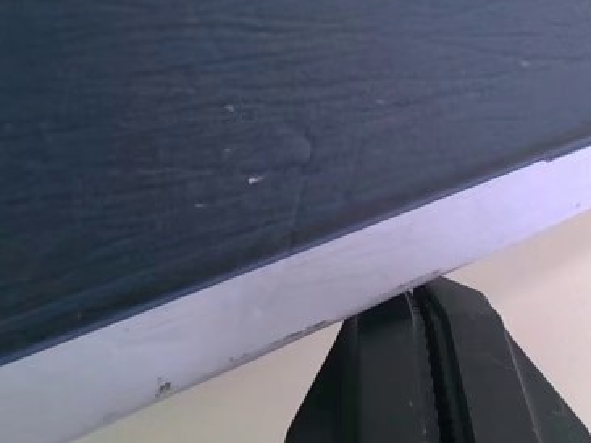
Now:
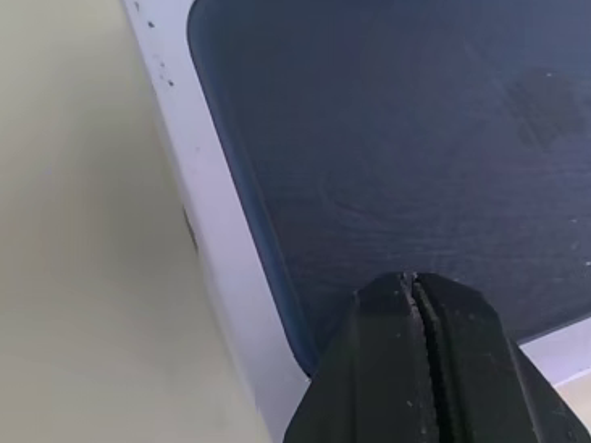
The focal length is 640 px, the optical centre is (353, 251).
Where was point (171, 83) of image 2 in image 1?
out of view
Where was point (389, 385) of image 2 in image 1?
on the gripper
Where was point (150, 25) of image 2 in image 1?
out of view
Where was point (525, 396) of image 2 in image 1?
on the gripper
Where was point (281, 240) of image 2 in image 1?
out of view
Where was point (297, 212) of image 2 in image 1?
out of view
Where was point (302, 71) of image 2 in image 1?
out of view
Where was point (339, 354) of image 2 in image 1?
on the gripper
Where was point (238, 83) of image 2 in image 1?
out of view
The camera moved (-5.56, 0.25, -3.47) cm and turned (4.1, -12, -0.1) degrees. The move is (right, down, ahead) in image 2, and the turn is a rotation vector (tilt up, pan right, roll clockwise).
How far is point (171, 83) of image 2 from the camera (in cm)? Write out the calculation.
Match in image 1: out of view, so can't triangulate
Estimated depth ~ 10.3 cm
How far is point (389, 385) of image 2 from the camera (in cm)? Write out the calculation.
Match in image 1: it moves with the camera, so can't triangulate
Estimated depth ~ 6.7 cm
